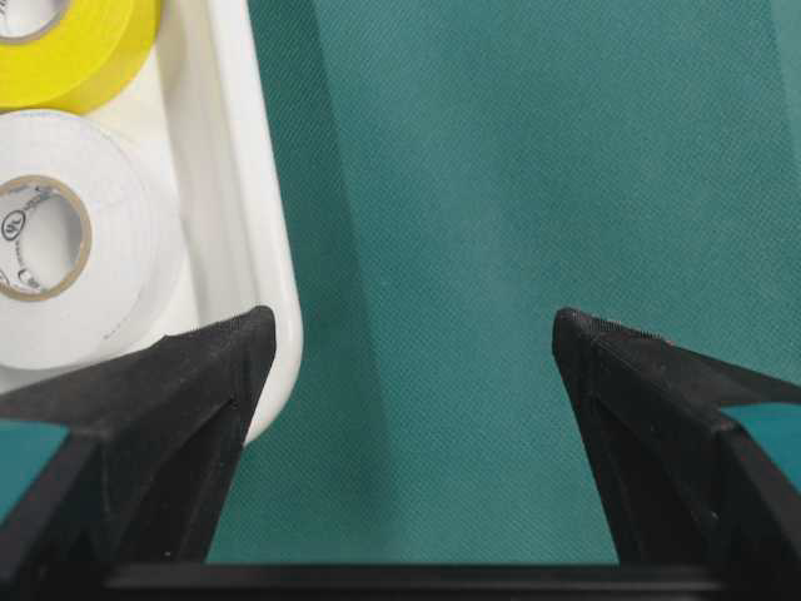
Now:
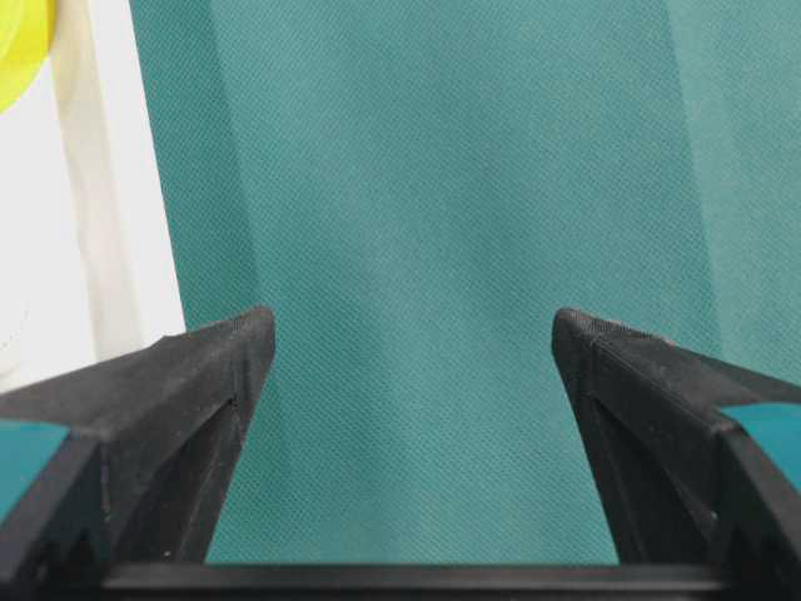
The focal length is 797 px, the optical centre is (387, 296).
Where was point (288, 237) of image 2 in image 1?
[388, 223]
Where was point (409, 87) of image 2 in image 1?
[509, 75]
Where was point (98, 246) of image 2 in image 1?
[203, 231]
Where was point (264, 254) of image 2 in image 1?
[365, 240]
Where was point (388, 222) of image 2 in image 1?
[487, 209]
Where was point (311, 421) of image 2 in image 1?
[410, 402]
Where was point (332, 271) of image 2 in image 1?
[431, 256]
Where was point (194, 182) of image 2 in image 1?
[296, 169]
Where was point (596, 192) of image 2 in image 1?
[695, 180]
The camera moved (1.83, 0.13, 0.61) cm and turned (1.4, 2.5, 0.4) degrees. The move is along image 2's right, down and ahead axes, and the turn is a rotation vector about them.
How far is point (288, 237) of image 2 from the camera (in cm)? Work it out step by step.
Match in image 1: (388, 223)
Lens distortion: small
Corrected for the turn = (388, 223) rotated by (-1.4, -2.5, -0.4) degrees = (353, 243)
Disparity in x = 353 - 288 = 65 px
Pixels from centre = 353 - 387 = -34 px
Depth = (focal length * move right - pixels from centre * move ahead) / disparity = (797 * 1.83 - (-34) * 0.61) / 65 = (1458.51 - (-20.74)) / 65 = 1479.25 / 65 = 22.8 cm
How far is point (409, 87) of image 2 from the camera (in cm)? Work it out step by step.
Match in image 1: (509, 75)
Lens distortion: small
Corrected for the turn = (509, 75) rotated by (-1.4, -2.5, -0.4) degrees = (471, 96)
Disparity in x = 471 - 409 = 62 px
Pixels from centre = 471 - 387 = 84 px
Depth = (focal length * move right - pixels from centre * move ahead) / disparity = (797 * 1.83 - 84 * 0.61) / 62 = (1458.51 - 51.24) / 62 = 1407.27 / 62 = 22.7 cm
